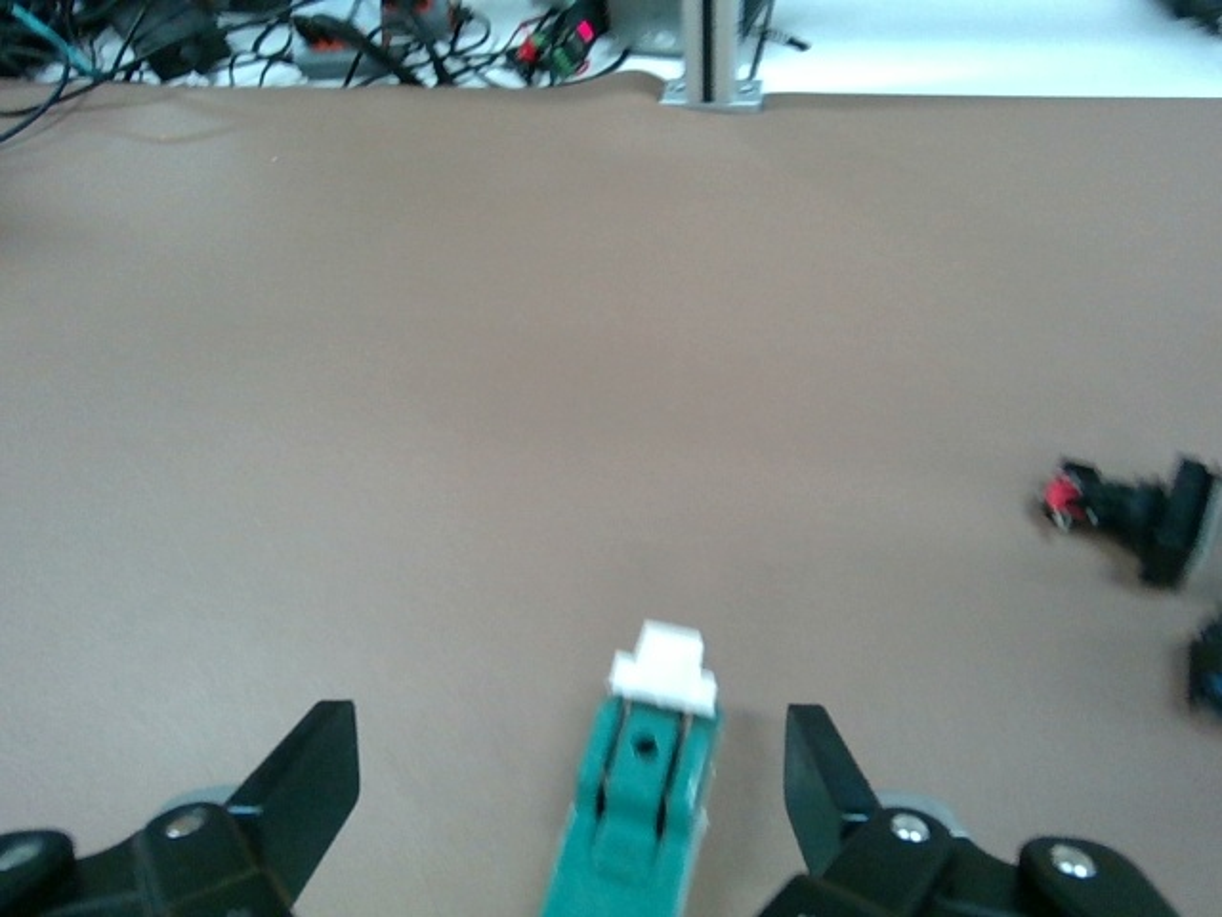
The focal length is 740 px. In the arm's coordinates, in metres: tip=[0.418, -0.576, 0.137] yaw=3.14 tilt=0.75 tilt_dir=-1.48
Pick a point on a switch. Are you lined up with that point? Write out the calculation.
Switch: pixel (644, 789)
Where the gripper would land, going straight down: (617, 843)
Error right in the picture ≈ 0.011 m
Error up in the picture ≈ 0.015 m
Picture right, in the arm's axes = (cos(yaw), sin(yaw)) = (cos(3.14), sin(3.14)) = (-1.000, 0.002)
Picture up, in the arm's axes = (-sin(yaw), cos(yaw)) = (-0.002, -1.000)
Move = error right × picture right + error up × picture up = 0.011 × (-1.000, 0.002) + 0.015 × (-0.002, -1.000) = (-0.011, -0.015) m
Target = tip + move = (0.418, -0.576) + (-0.011, -0.015) = (0.407, -0.591) m
Distance to move = √((-0.011)² + (-0.015)²) = 0.019 m
Lined up (within 0.02 m)? 0.019 < 0.02, so yes
